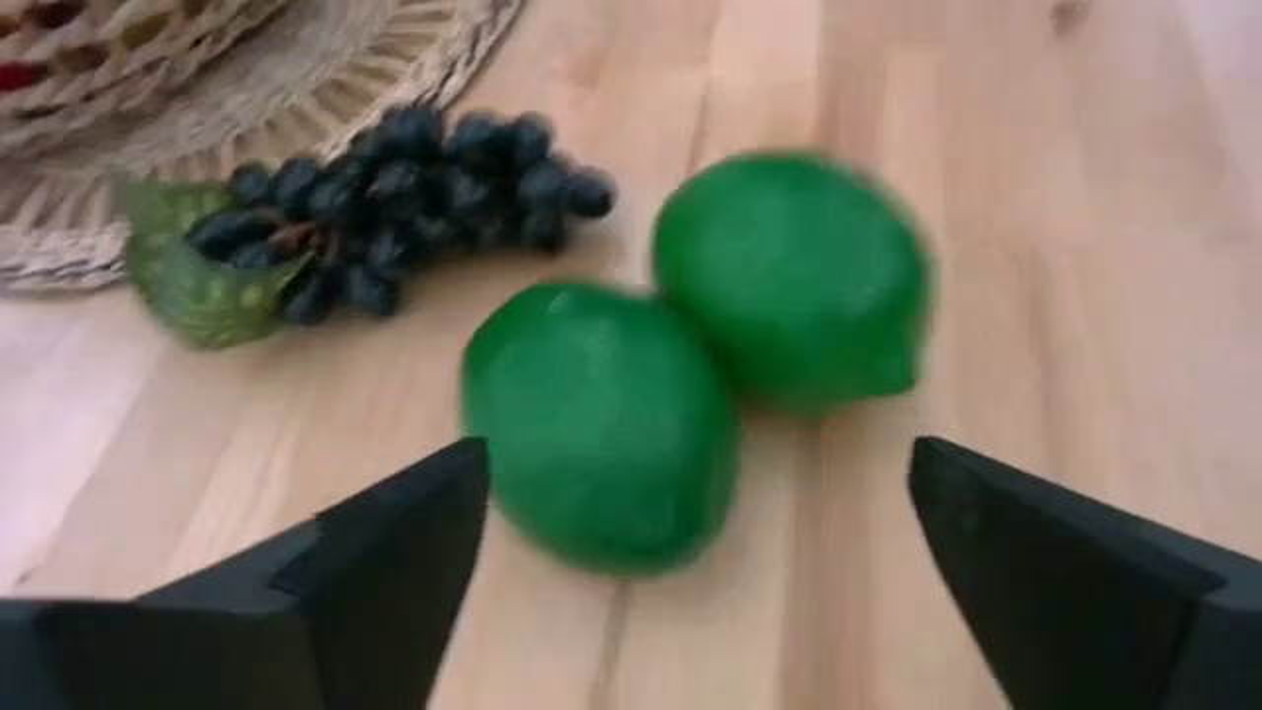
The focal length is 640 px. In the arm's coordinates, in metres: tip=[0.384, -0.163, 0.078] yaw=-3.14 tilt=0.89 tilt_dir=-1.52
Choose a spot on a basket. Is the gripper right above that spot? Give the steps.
Basket: at (93, 52)
Spot straight below the gripper: (691, 532)
Error right in the picture ≈ -0.220 m
Error up in the picture ≈ 0.184 m
Picture right, in the arm's axes = (cos(yaw), sin(yaw)) = (cos(-3.14), sin(-3.14)) = (-1.000, -0.002)
Picture up, in the arm's axes = (-sin(yaw), cos(yaw)) = (0.002, -1.000)
Move = error right × picture right + error up × picture up = -0.220 × (-1.000, -0.002) + 0.184 × (0.002, -1.000) = (0.220, -0.184) m
Goal = tip + move = (0.384, -0.163) + (0.220, -0.184) = (0.604, -0.347) m
Distance to move = √(0.220² + (-0.184)²) = 0.287 m
Lined up (within 0.02 m)? 0.287 ≥ 0.02, so no
